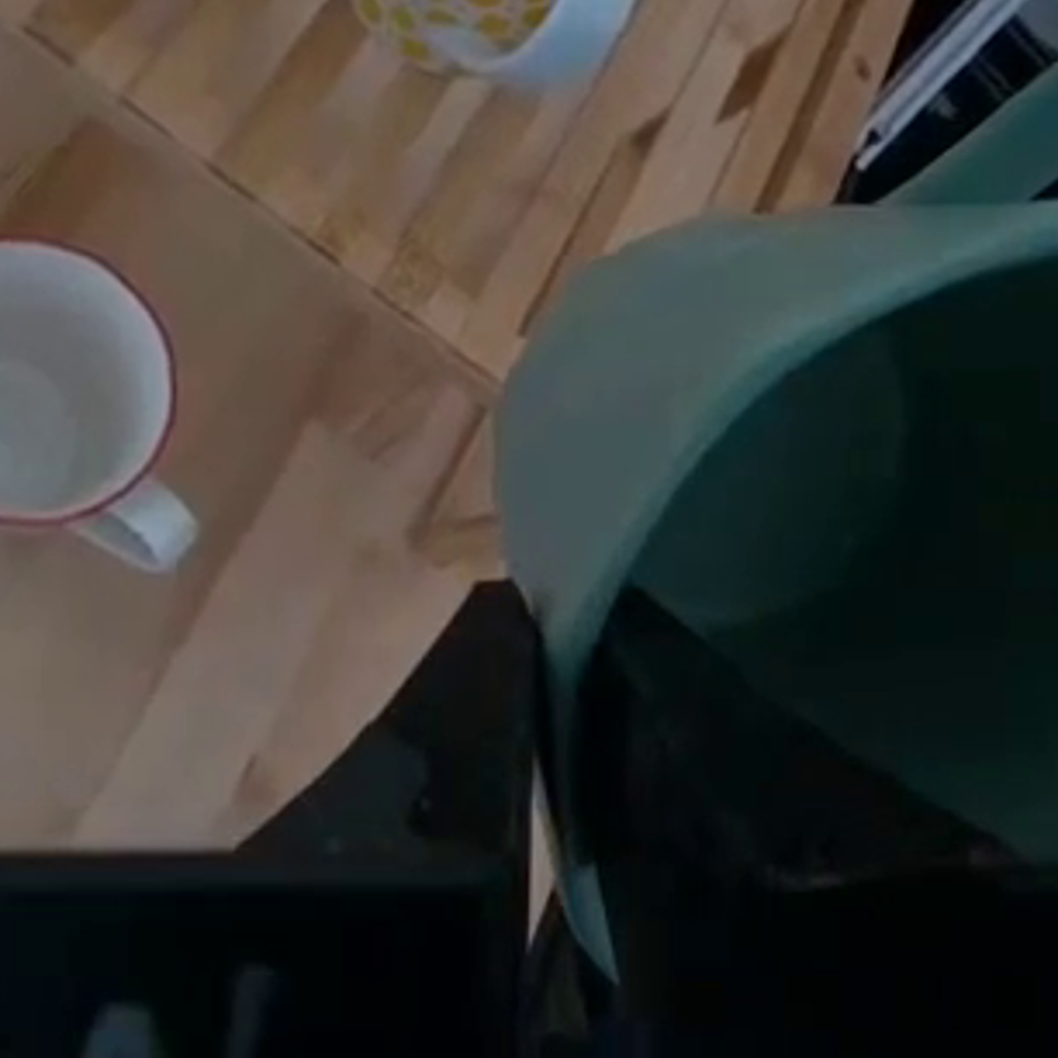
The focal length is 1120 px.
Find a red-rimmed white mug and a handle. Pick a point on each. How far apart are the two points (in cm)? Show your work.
Red-rimmed white mug: pixel (19, 337), depth: about 37.7 cm
Handle: pixel (143, 527), depth: about 33.4 cm
Difference across the image: about 8.2 cm
Depth difference = 37.7 - 33.4 = 4.3 cm
Distance = sqrt(difference across the image^2 + depth difference^2) = sqrt(8.2^2 + 4.3^2) = 9.3 cm
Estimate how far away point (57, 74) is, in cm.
28.1
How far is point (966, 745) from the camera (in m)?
0.144
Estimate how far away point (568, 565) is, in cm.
9.6
